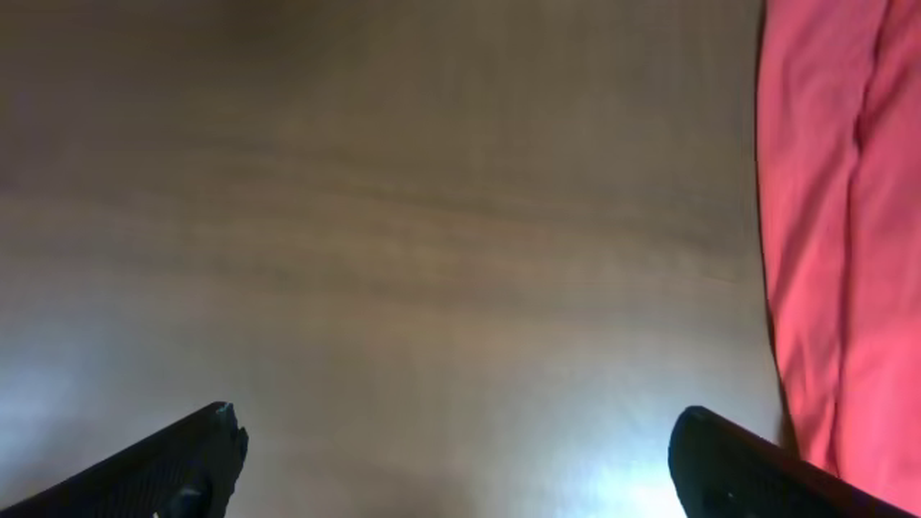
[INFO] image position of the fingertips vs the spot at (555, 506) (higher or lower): Higher
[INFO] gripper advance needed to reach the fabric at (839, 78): 0.272 m
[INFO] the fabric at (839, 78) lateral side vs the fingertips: Right
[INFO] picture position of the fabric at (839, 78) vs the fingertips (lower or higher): Higher
